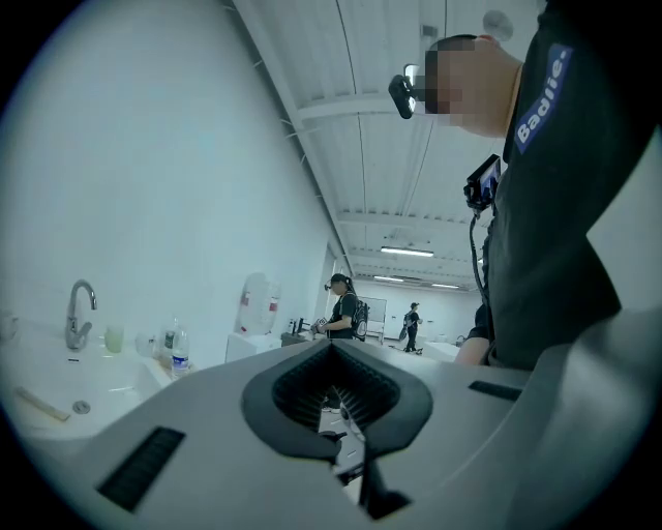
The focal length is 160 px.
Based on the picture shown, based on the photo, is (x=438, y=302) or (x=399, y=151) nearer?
(x=399, y=151)

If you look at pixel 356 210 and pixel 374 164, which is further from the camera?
pixel 356 210

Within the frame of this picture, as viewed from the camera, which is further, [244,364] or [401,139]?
[401,139]

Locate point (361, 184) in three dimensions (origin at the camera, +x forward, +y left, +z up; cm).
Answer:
(218.9, -46.7, 123.2)

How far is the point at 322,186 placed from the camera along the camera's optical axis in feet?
6.875

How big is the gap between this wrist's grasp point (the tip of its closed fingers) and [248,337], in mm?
1144

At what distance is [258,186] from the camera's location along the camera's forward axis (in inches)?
44.36

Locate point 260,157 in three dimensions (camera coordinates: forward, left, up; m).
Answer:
(1.068, 0.580, 0.888)

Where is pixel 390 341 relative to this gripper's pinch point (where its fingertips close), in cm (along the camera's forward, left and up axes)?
(413.3, -178.0, -220.6)

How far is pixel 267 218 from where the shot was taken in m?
1.314

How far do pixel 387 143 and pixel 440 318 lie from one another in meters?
4.913

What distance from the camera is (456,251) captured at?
3258mm

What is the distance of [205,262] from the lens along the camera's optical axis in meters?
0.789

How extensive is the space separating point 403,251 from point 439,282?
2.080m

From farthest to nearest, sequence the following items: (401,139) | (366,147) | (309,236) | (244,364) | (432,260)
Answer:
(432,260) → (309,236) → (366,147) → (401,139) → (244,364)

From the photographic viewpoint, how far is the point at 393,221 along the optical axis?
269.0cm

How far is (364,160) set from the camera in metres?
1.765

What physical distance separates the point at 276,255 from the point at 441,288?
5021mm

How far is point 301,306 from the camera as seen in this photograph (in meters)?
2.215

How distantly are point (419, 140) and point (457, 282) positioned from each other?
4.490 metres

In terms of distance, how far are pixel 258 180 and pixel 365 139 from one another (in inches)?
50.45

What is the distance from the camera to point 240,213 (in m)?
1.007

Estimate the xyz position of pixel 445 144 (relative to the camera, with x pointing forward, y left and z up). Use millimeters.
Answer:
(1216, -1252, 1330)

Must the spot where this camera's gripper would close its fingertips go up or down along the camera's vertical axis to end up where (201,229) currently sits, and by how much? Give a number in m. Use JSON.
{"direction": "up", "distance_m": 0.263}

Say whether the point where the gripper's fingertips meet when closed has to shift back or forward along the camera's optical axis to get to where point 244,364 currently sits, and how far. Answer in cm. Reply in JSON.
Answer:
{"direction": "back", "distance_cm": 4.3}

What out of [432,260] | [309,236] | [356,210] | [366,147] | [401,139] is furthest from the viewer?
[432,260]

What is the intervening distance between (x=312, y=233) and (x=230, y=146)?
5.460 ft
